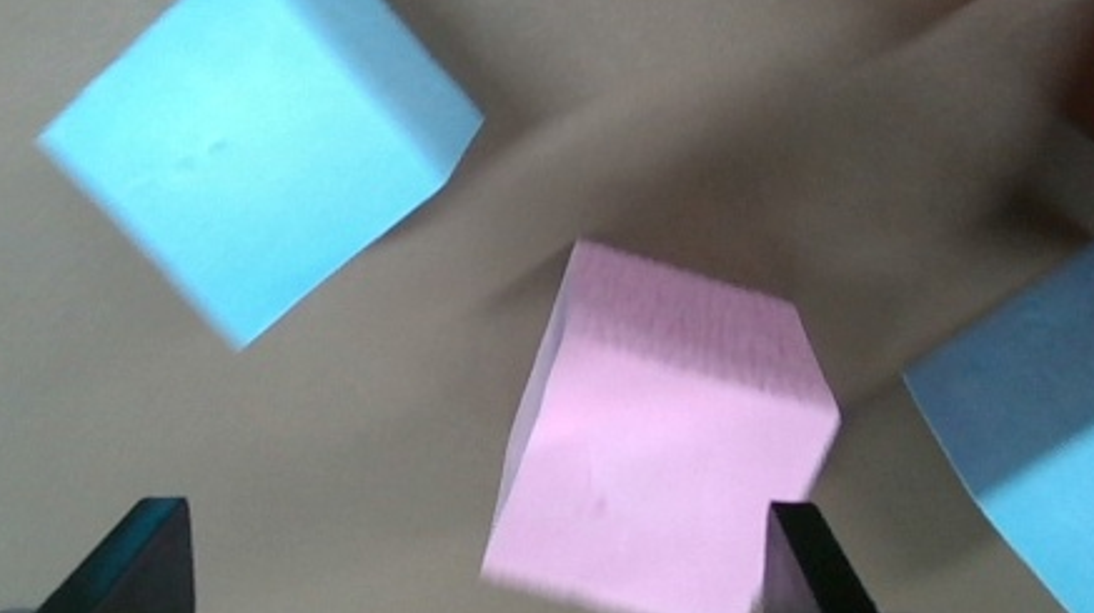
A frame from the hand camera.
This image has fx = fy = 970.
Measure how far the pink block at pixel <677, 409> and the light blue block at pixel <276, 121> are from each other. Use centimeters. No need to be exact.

10 centimeters

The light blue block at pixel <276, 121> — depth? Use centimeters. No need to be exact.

19 centimeters

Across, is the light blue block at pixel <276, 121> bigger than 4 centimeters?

Yes

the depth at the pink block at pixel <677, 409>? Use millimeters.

202 millimeters

